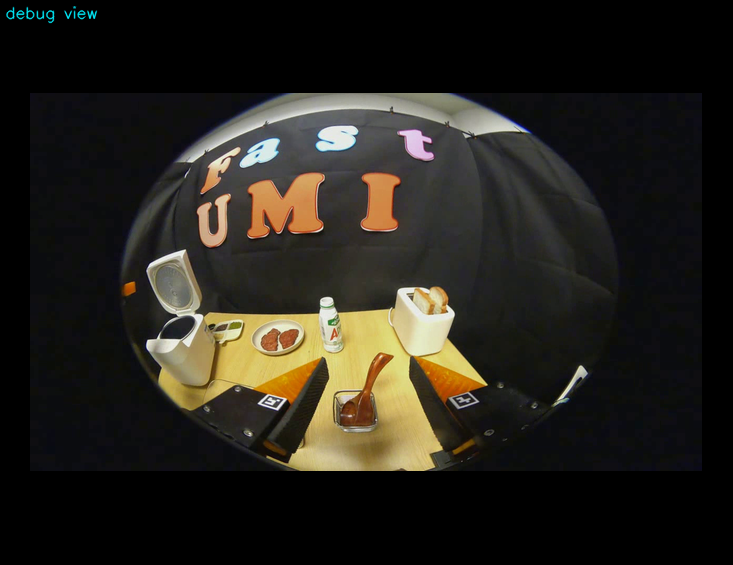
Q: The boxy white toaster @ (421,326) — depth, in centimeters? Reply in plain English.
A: The boxy white toaster @ (421,326) has a depth from the camera of 39.6 cm.
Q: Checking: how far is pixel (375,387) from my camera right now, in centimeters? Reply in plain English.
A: The distance between the camera and pixel (375,387) comes out to 34.8 cm.
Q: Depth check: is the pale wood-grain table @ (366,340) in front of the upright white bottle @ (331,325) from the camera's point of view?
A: No.
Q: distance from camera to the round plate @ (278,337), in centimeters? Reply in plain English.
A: The range from the camera to the round plate @ (278,337) is 50.4 cm.
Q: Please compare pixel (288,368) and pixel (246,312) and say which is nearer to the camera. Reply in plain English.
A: Of pixel (288,368) and pixel (246,312), the lower depth value goes to pixel (288,368).
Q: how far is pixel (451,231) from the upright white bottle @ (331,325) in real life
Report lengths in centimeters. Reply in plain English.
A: The distance of the upright white bottle @ (331,325) from pixel (451,231) is about 69.0 cm.
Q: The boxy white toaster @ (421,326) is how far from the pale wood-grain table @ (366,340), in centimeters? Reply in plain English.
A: From the pale wood-grain table @ (366,340) to the boxy white toaster @ (421,326) it is 22.0 cm.
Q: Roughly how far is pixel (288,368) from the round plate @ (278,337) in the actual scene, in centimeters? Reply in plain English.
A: The straight-line distance between pixel (288,368) and the round plate @ (278,337) is 15.9 cm.
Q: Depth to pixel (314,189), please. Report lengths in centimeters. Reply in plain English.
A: Relative to the camera, pixel (314,189) sits at a depth of 57.3 cm.
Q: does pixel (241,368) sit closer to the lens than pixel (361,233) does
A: Yes.
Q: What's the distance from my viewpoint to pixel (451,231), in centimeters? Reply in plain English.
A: By my estimate, pixel (451,231) is 68.7 cm from the camera.
